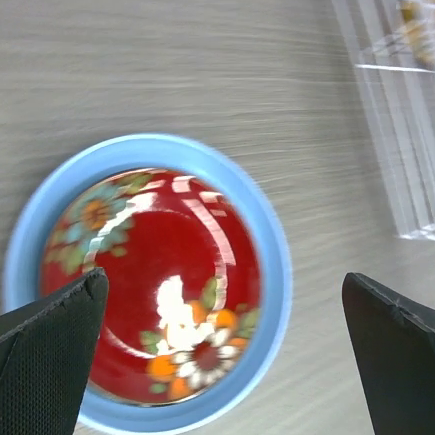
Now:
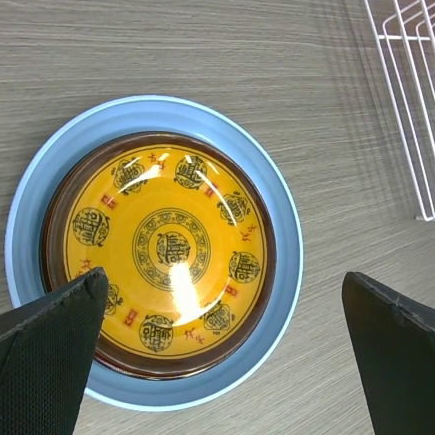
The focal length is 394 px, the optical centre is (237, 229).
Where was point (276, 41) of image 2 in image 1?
[262, 78]
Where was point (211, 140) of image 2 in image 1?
[201, 172]
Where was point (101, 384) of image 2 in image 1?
[95, 412]
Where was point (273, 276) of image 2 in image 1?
[261, 300]
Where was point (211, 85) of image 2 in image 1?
[201, 121]
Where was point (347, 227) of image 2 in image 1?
[332, 253]
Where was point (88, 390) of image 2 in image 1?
[82, 414]
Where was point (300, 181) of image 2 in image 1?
[287, 210]
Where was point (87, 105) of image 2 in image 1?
[83, 142]
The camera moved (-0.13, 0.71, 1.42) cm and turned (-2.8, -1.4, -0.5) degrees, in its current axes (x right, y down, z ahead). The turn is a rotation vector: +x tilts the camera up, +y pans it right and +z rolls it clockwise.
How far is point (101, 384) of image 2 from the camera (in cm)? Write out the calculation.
Match in image 1: (95, 412)
Lens distortion: small
Without the rotation = (95, 412) rotated by (2.8, 1.4, 0.5) degrees = (107, 387)
Parallax in x = 107 - 101 = 6 px, too small to triangulate
Depth ≈ 22.3 cm
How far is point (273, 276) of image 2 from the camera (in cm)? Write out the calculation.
Match in image 1: (261, 300)
Lens distortion: small
Without the rotation = (261, 300) rotated by (2.8, 1.4, 0.5) degrees = (270, 281)
Parallax in y = 281 - 276 = 5 px, too small to triangulate
Depth ≈ 28.6 cm
